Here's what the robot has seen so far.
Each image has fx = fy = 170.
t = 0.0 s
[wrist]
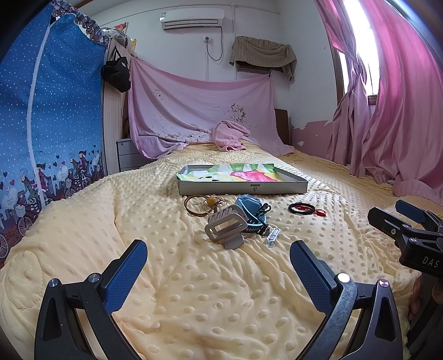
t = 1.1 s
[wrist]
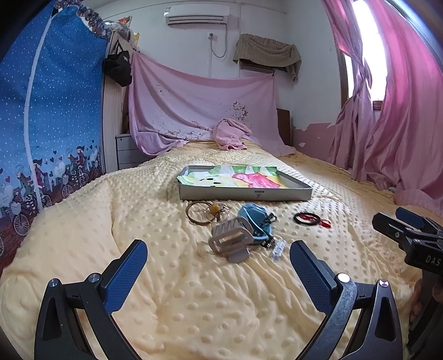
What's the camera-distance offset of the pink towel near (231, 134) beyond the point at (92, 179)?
48.6 centimeters
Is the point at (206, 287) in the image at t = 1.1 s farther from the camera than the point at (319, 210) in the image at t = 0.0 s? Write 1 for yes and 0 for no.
0
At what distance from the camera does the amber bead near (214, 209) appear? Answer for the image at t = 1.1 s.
30.8 centimeters
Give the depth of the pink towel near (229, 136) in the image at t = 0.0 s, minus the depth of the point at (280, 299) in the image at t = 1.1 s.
125.7 centimeters
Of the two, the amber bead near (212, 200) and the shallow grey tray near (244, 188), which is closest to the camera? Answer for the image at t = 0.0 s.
the amber bead
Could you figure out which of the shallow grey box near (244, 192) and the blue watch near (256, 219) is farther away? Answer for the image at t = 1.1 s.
the shallow grey box
